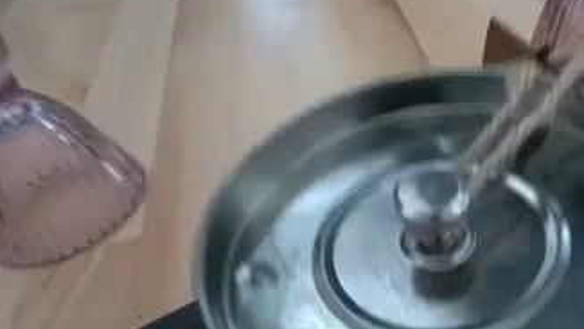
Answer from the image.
Q1. Could you estimate how far point (137, 155) is from the camera?
A1. 297 mm.

Q2. distance camera point (150, 182)
A2. 276 mm.

Q3. Distance of point (513, 263) from the lens?
A3. 84 mm.

Q4. farther from camera: point (151, 87) or point (250, 177)?
A4. Point (151, 87).

Q5. Please give distance of point (455, 155) from point (151, 87).
A5. 268 mm.

Q6. Quick one: depth of point (523, 137)?
A6. 98 mm.

Q7. Camera-to-point (455, 155) range?
A7. 106 mm.

